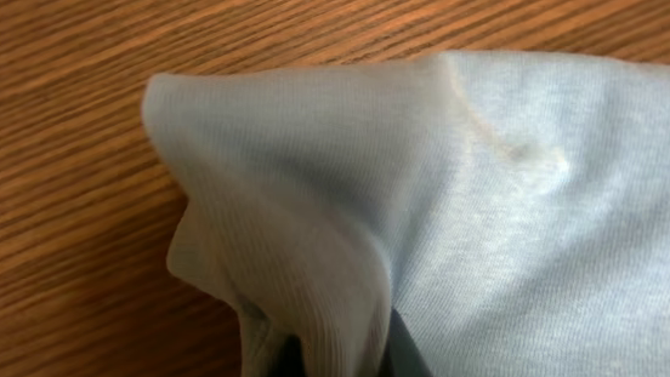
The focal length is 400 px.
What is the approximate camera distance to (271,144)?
0.104m

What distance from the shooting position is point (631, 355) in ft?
0.347

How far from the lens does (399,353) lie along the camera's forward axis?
2.70 inches

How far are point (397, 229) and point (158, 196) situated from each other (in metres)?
0.065

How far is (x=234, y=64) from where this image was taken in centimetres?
11.0

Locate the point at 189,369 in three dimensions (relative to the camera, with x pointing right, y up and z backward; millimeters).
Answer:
(-39, -49, -107)

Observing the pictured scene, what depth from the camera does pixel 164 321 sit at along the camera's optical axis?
4.22 inches

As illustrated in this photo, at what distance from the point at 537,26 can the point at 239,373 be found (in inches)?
5.12

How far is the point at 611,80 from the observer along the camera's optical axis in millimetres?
107

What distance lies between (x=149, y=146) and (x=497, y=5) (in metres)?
0.106

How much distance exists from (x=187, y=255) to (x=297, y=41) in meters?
0.066

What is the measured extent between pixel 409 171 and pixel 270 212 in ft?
0.124

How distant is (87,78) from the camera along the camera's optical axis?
0.109 m

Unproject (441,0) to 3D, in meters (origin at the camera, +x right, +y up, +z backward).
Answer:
(0.031, 0.054, -0.112)

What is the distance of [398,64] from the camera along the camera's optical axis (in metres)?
0.109

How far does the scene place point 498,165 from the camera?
10.5 centimetres

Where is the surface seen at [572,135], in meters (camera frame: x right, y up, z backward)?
(0.067, 0.015, -0.107)
